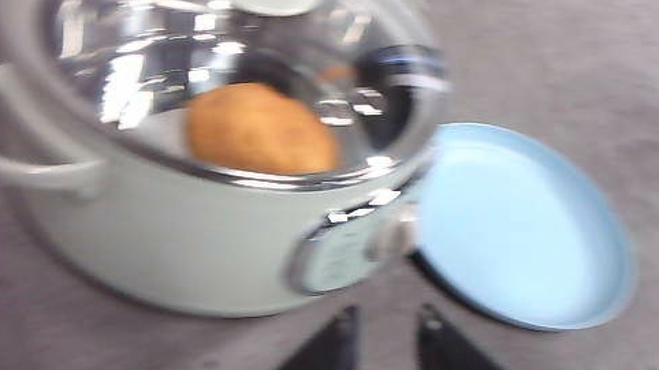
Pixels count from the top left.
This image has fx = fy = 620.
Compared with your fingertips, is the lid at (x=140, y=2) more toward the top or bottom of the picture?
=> top
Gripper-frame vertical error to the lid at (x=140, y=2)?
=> 5.2 cm up
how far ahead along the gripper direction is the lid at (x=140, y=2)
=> about 28.4 cm
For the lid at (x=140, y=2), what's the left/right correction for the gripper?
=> 15.2 cm left
